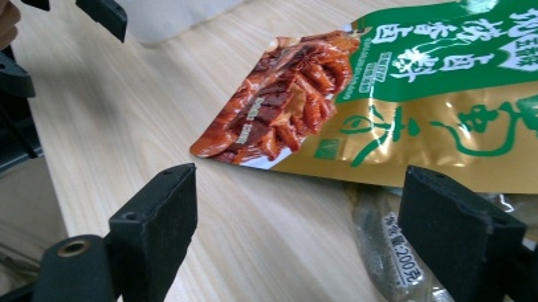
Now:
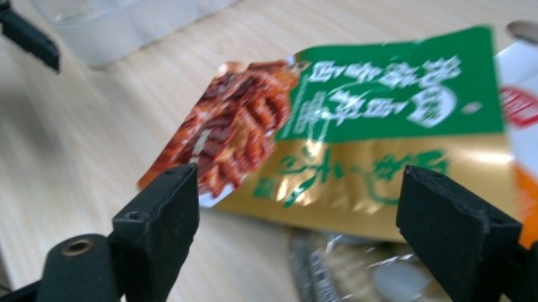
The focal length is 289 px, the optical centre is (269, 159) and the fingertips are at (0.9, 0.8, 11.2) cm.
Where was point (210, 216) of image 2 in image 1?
[266, 179]
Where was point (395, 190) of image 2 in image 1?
[489, 141]
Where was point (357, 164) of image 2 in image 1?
[437, 119]
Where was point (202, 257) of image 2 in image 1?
[256, 222]
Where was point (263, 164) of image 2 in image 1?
[324, 126]
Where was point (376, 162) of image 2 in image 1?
[463, 114]
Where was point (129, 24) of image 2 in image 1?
[182, 1]
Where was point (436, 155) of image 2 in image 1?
out of view
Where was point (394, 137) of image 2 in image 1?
[483, 87]
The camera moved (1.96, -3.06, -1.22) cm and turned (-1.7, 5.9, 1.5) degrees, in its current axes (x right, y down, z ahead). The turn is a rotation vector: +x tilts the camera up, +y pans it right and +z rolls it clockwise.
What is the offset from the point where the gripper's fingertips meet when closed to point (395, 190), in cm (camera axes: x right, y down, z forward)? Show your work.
Same point in image 1: (489, 141)
Lens distortion: small
Without the rotation = (489, 141) rotated by (1.7, -5.9, -1.5) degrees = (445, 129)
Parallax in y = 129 - 190 = -61 px
Pixels from centre = 129 - 159 = -30 px
Depth = (focal length * move down - pixels from centre * move ahead) / parallax = (289 * (-3.06) - (-30) * (-1.22)) / (-61) = (-884.34 - 36.6) / (-61) = -920.94 / (-61) = 15.1 cm
Right of the camera = (x - centre x) * depth / focal length = (395 - 269) * 15.1 / 289 = 6.6 cm
Down from the camera = (y - centre y) * depth / focal length = (190 - 159) * 15.1 / 289 = 1.6 cm
From the fingertips = (right, down, depth) - fingertips = (6.6, 1.6, 15.1) - (0.9, 0.8, 11.2) = (5.7, 0.8, 3.9) cm
Would the fingertips close on that exact spot? no
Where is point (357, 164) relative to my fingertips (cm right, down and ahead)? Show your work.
Same point in image 1: (437, 119)
Lens distortion: small
Without the rotation = (437, 119) rotated by (1.7, -5.9, -1.5) degrees = (399, 109)
Parallax in y = 109 - 164 = -55 px
Pixels from centre = 109 - 159 = -50 px
Depth = (focal length * move down - pixels from centre * move ahead) / parallax = (289 * (-3.06) - (-50) * (-1.22)) / (-55) = (-884.34 - 61) / (-55) = -945.34 / (-55) = 17.2 cm
Right of the camera = (x - centre x) * depth / focal length = (357 - 269) * 17.2 / 289 = 5.2 cm
Down from the camera = (y - centre y) * depth / focal length = (164 - 159) * 17.2 / 289 = 0.3 cm
From the fingertips = (right, down, depth) - fingertips = (5.2, 0.3, 17.2) - (0.9, 0.8, 11.2) = (4.3, -0.5, 6.0) cm
Would the fingertips close on that exact spot? no
